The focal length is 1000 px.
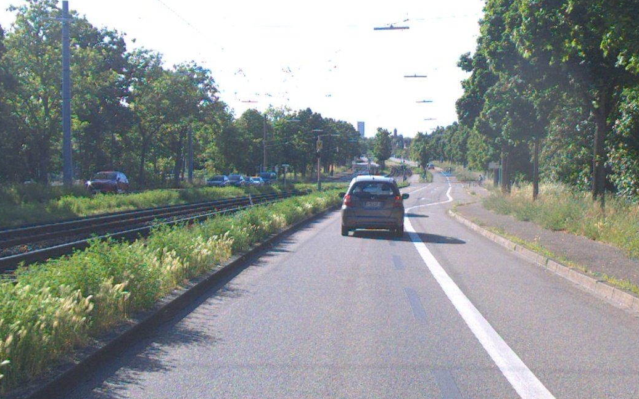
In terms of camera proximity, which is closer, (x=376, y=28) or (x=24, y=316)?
(x=24, y=316)

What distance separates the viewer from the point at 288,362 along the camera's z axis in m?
8.17

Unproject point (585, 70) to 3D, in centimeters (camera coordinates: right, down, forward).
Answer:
(675, -312, 2494)

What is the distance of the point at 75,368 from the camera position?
291 inches

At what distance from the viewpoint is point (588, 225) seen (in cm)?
2357

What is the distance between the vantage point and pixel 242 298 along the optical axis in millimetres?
12455

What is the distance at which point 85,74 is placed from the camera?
72.6 metres

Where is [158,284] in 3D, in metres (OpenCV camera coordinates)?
(-1.69, 0.85, 10.60)

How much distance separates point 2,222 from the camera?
2780 centimetres

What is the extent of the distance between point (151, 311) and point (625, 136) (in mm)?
30189

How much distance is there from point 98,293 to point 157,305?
170cm

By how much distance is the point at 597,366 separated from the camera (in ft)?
27.1

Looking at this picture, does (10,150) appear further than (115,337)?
Yes

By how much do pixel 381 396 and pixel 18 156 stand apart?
221 ft

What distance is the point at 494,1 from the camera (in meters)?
28.9

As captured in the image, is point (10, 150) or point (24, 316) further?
point (10, 150)

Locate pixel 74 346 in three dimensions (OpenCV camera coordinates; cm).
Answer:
(-193, 111, 804)

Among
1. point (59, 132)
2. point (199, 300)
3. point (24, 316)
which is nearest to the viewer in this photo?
point (24, 316)

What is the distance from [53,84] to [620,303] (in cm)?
5920

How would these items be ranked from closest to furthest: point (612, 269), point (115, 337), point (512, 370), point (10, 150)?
point (512, 370) < point (115, 337) < point (612, 269) < point (10, 150)

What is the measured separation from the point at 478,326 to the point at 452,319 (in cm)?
55

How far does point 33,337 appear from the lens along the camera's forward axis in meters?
7.10

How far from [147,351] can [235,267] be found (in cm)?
758
